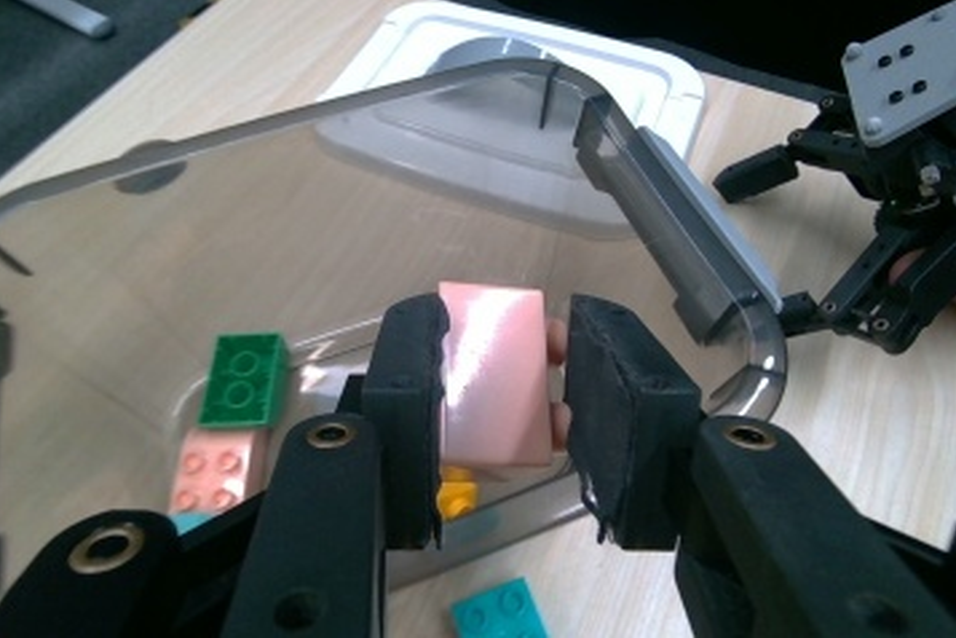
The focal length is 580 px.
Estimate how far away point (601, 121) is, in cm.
21.3
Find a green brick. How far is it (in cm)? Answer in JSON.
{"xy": [247, 379], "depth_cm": 27.4}
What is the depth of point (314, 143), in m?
0.225
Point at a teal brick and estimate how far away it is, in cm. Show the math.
Position in the image: (496, 615)
Edge pixels: (453, 608), (534, 608)
Apparent size = 534 - 453 = 81 px
Physical size: about 3.1 cm
Depth = focal length * physical size / apparent size = 580 * 3.1 / 81 = 22.2 cm
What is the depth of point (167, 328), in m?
0.271
